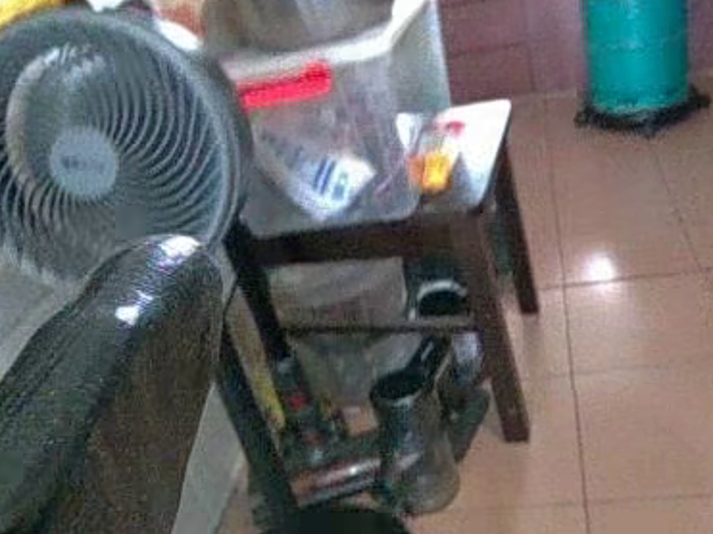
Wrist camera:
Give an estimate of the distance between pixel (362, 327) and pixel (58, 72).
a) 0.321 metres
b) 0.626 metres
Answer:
b
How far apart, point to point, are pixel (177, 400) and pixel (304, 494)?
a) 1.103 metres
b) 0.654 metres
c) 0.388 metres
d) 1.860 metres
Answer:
a
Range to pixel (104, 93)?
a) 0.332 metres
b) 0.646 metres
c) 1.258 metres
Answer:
b
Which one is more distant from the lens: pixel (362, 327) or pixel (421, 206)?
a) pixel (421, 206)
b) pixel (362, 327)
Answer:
b
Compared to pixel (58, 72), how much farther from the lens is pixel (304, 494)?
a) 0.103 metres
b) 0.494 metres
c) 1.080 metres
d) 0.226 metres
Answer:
b
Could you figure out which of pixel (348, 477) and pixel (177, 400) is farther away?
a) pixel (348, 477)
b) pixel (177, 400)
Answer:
a
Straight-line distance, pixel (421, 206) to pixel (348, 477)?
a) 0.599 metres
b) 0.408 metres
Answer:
b
